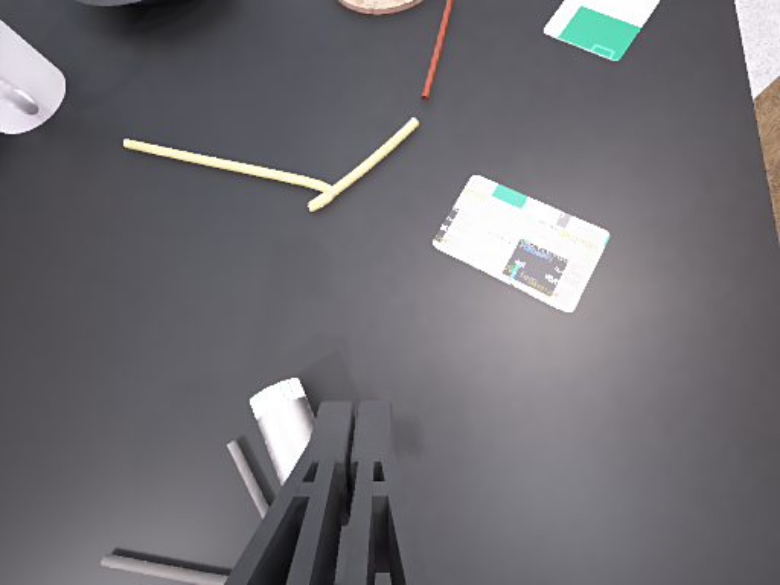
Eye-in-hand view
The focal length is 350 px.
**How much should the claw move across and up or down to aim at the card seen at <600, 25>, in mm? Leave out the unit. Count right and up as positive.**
(+150, +157)

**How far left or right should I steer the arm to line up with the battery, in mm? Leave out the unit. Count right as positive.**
-42

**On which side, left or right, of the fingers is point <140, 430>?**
left

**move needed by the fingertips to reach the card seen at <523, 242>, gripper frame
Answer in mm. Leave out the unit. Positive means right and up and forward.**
(+86, +26, +124)

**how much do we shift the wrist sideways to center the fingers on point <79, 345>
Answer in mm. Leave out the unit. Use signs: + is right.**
-183

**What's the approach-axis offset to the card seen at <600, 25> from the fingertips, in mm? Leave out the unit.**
206

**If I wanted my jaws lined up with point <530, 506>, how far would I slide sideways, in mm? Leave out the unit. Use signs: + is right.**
+77

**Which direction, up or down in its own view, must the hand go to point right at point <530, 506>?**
down

